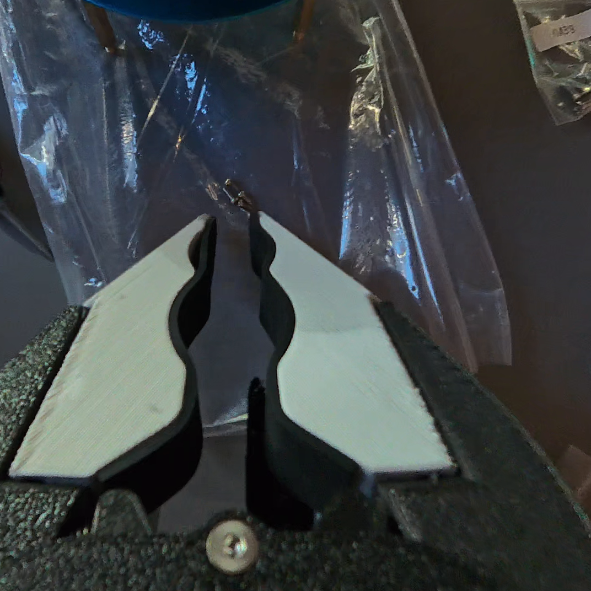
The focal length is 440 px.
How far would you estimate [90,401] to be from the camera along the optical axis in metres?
0.071

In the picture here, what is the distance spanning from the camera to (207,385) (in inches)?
5.98

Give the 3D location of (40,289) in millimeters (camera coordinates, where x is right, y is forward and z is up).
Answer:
(-90, 144, 2)

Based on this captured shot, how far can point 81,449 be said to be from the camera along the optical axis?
0.064 m

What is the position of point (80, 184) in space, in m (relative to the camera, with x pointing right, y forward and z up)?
(-0.078, 0.146, 0.039)

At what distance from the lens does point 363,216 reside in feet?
0.537

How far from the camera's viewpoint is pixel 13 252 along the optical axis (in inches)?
5.64

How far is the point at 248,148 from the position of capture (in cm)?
15.8

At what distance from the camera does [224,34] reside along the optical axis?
15.9 centimetres

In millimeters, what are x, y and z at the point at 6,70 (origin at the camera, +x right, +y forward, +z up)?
(-106, 143, 82)

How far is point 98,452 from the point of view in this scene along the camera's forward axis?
0.211 feet

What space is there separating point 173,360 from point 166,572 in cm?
3.6

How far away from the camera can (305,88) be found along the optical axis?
0.533ft

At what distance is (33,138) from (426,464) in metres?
0.157
